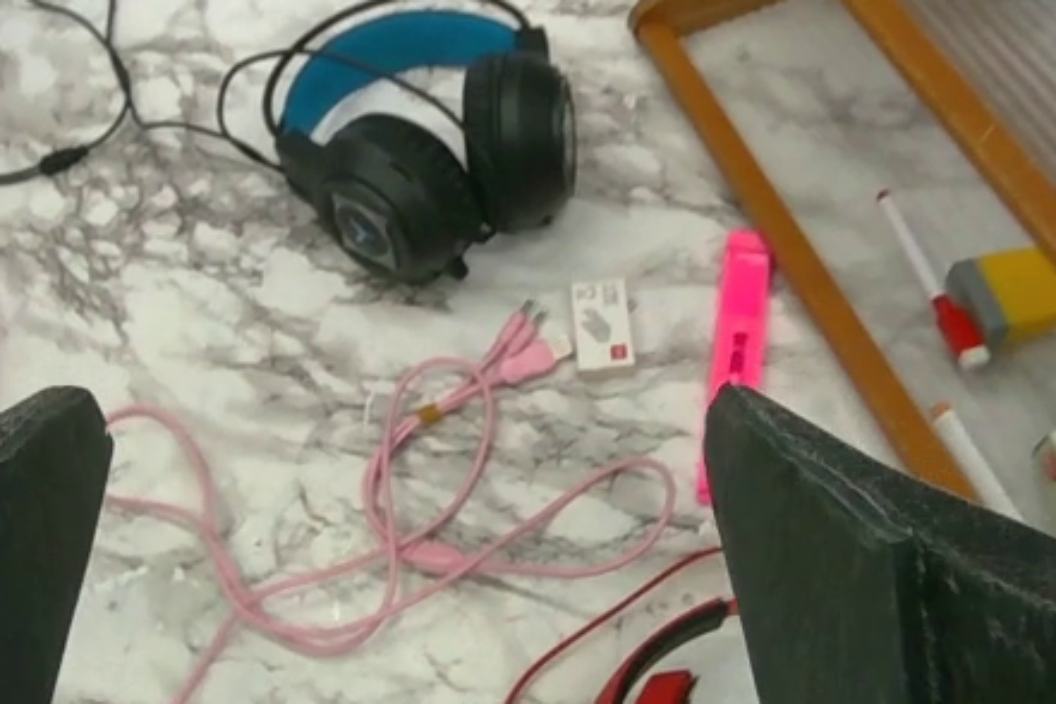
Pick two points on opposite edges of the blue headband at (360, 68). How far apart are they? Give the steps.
Actual size ≈ 14.0 cm
Endpoints: (285, 100), (483, 16)
Apparent size = √((483 - 285)² + (100 - 16)²) = 215 px
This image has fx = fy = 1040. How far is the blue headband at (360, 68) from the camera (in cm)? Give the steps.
Distance from the camera = focal length · actual size / apparent size = 1040 · 14.0 / 215 = 67.7 cm
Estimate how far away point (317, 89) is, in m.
0.685
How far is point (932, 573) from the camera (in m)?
0.081
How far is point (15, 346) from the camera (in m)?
0.656
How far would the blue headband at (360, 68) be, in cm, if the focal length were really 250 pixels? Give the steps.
Distance from the camera = focal length · actual size / apparent size = 250 · 14.0 / 215 = 16.3 cm
